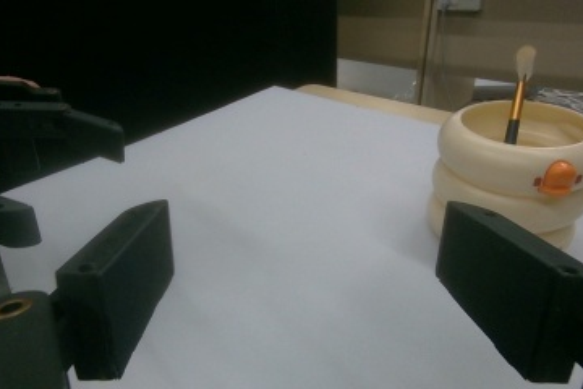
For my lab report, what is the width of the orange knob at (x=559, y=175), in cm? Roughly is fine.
I'd estimate 2 centimetres.
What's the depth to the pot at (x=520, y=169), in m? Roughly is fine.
I'd say 0.22 metres.
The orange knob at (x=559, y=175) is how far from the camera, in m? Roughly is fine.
The orange knob at (x=559, y=175) sits about 0.21 metres away.
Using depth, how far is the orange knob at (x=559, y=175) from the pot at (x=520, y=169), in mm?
Roughly 20 millimetres in a straight line.
